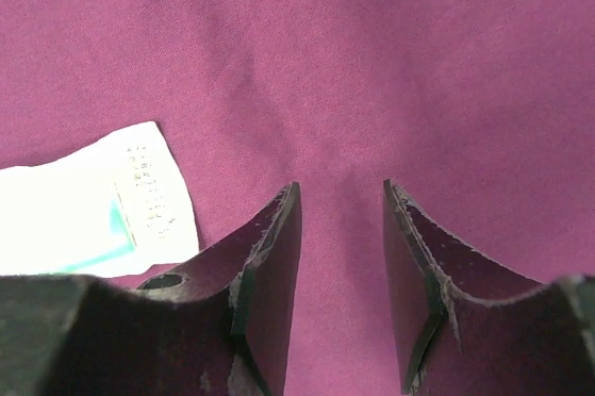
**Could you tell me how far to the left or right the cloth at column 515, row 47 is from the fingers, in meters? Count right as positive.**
0.065

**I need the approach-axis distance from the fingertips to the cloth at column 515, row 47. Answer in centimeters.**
5.5

